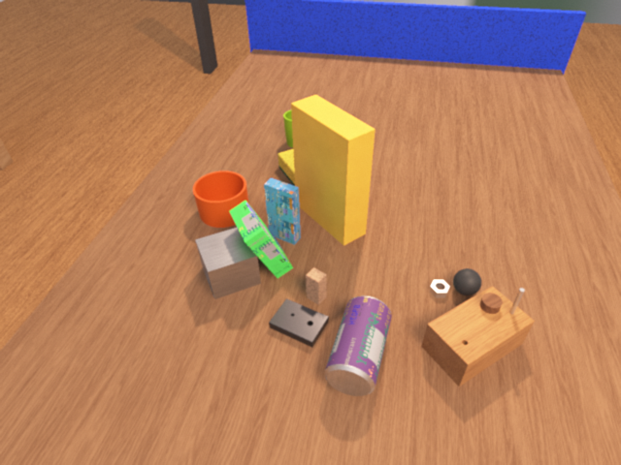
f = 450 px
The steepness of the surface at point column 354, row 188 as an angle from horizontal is 90 deg.
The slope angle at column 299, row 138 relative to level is 90 deg.
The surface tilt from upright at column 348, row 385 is 0 deg.
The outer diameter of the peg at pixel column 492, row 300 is 3 centimeters.
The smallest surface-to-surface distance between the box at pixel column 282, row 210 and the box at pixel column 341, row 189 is 5 centimeters.
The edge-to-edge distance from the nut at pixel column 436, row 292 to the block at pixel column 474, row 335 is 5 centimeters.
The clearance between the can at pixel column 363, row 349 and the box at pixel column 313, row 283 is 5 centimeters.
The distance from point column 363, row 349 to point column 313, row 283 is 14 centimeters.
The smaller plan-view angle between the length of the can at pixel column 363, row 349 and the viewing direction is 19 deg.
